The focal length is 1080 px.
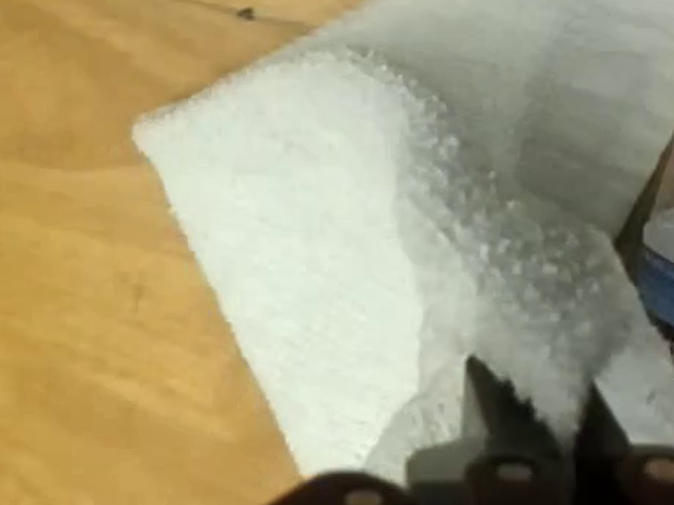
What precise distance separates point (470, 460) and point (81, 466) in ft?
1.167

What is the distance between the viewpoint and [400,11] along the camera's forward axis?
34.8 centimetres

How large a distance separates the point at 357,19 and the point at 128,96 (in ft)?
0.322

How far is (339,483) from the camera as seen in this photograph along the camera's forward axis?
0.121 metres

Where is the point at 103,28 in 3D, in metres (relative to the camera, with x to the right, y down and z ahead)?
(-0.086, -0.082, 0.398)

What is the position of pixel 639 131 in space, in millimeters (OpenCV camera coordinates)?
(94, -38, 338)

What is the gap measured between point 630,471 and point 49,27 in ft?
1.080

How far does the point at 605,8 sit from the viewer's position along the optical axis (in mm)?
330

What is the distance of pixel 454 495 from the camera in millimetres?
126

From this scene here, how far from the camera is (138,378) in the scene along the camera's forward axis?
0.437 meters

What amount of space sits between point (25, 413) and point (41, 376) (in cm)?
2.1

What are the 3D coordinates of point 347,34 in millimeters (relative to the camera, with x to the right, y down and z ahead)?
(3, -71, 356)

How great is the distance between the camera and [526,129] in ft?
1.127

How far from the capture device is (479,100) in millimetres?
342

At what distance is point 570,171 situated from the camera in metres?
0.345

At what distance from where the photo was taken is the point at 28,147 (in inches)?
16.64
